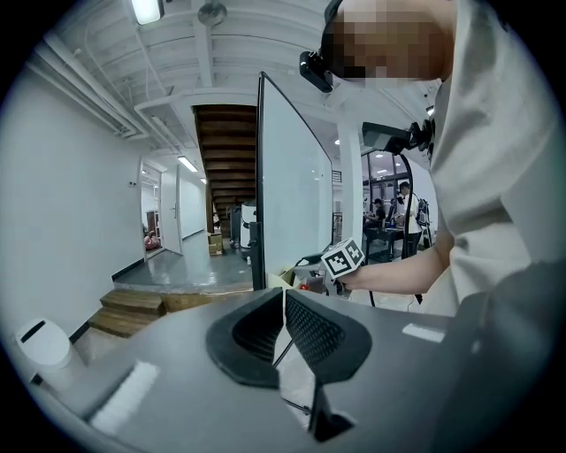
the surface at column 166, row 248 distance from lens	278.7 cm
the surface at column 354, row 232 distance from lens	184.1 cm
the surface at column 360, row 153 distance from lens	177.2 cm
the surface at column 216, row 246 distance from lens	270.0 cm
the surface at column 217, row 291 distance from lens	138.8 cm
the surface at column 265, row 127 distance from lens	38.4 cm
